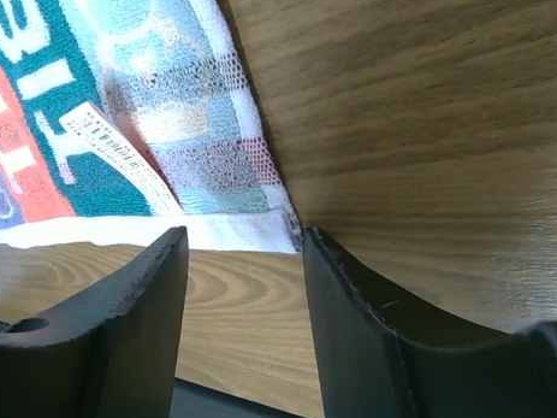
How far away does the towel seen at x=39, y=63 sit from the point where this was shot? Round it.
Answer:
18 cm
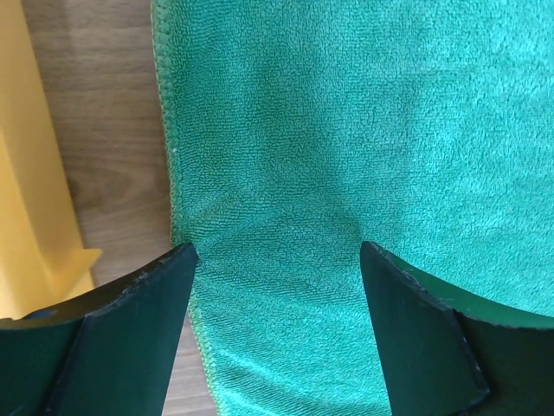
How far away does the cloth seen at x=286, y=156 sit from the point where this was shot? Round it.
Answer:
14 cm
